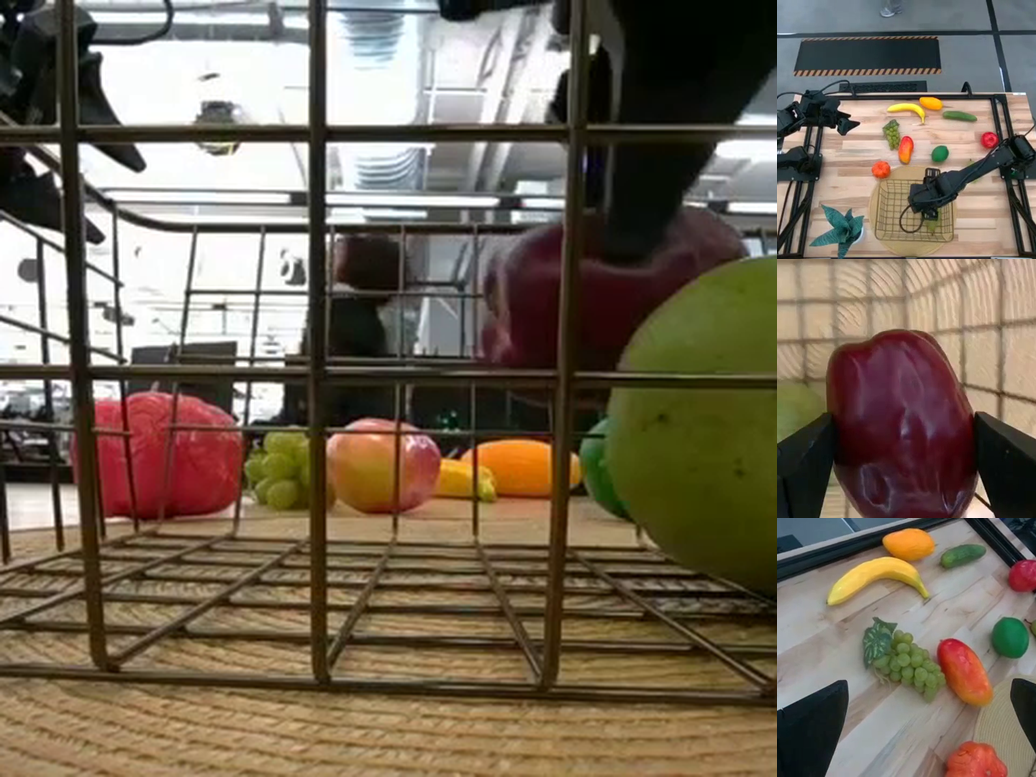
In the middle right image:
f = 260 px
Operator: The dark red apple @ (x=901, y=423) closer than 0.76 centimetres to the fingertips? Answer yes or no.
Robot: No.
